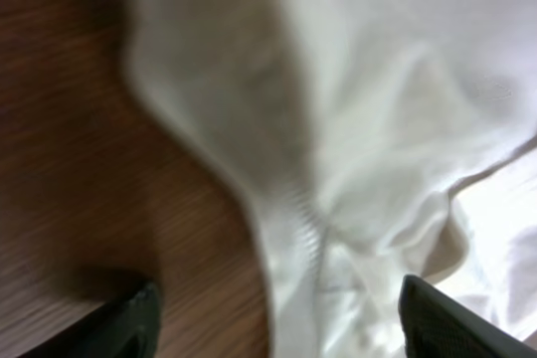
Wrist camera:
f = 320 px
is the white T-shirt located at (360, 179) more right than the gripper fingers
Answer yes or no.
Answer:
Yes
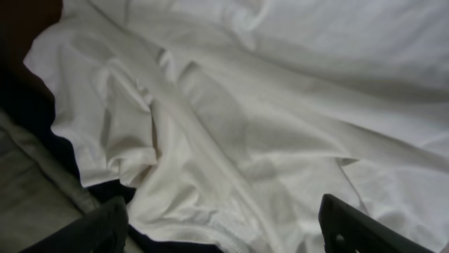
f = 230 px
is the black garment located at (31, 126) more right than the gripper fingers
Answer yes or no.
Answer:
No
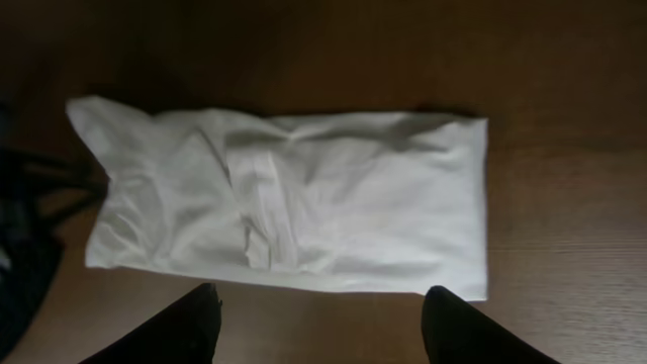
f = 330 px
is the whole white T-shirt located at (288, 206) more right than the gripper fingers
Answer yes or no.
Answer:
No
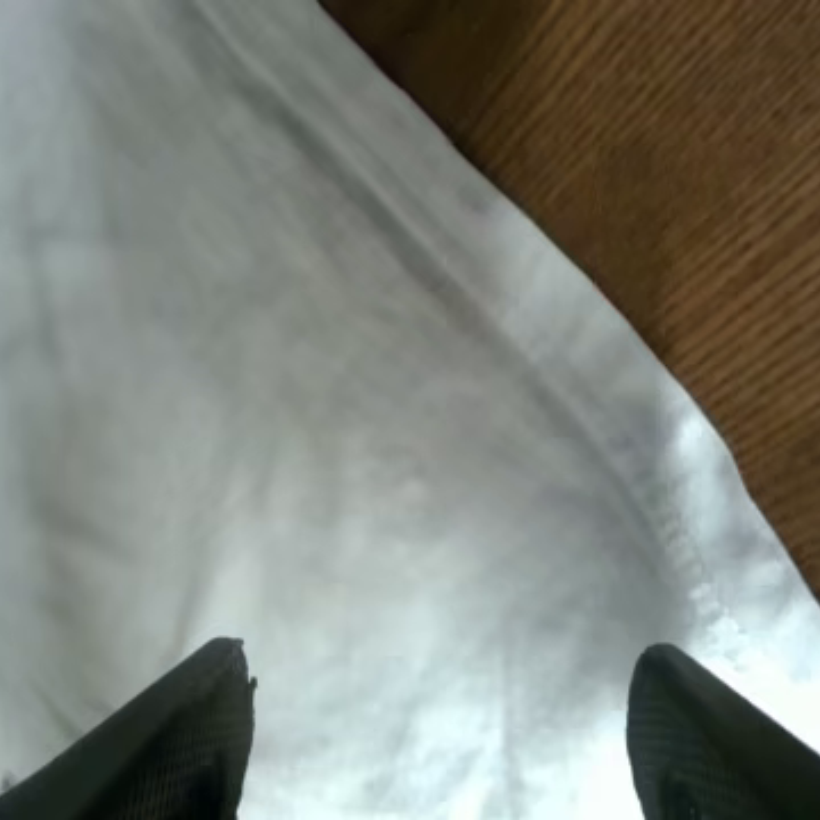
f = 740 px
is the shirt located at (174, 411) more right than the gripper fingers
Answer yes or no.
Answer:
No
